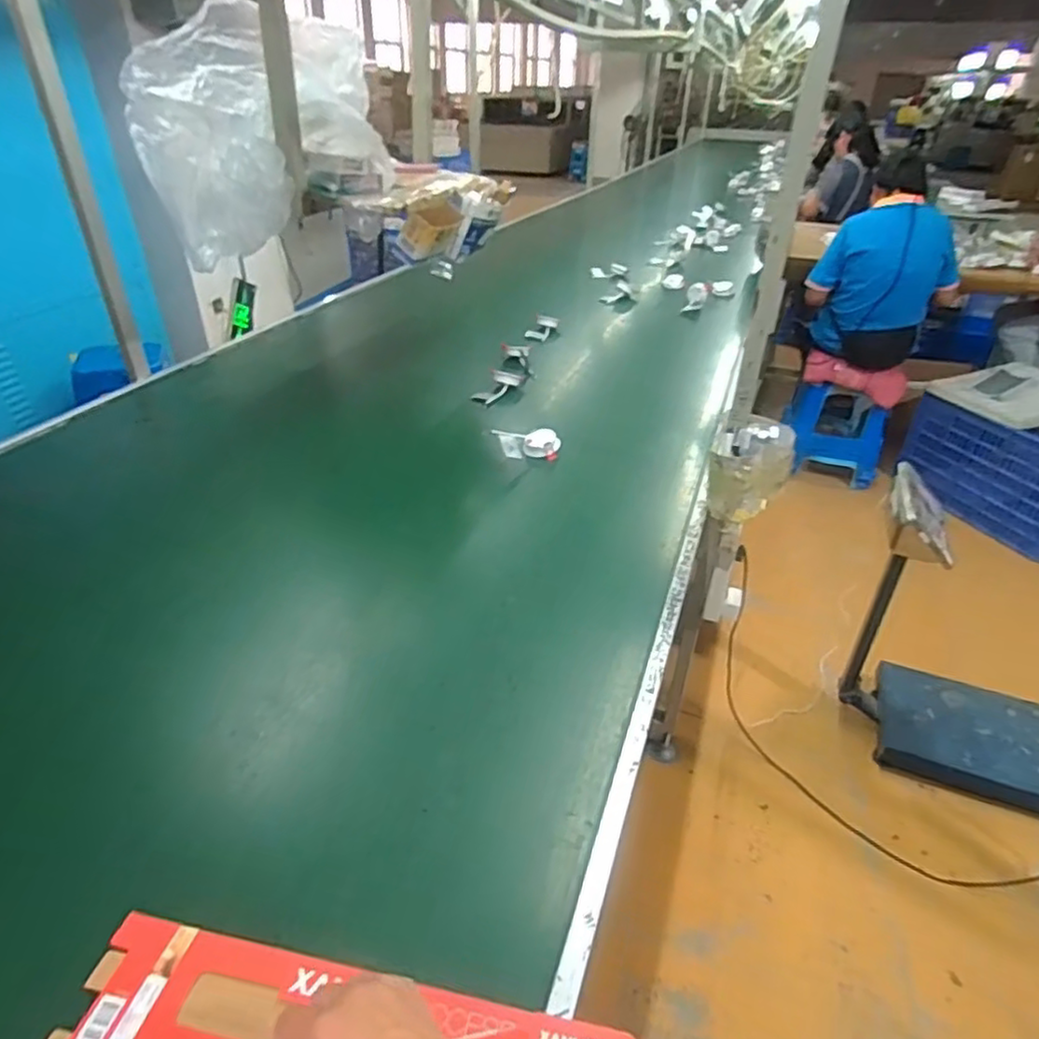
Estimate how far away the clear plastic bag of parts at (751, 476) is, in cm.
110.2
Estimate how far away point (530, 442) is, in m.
1.244
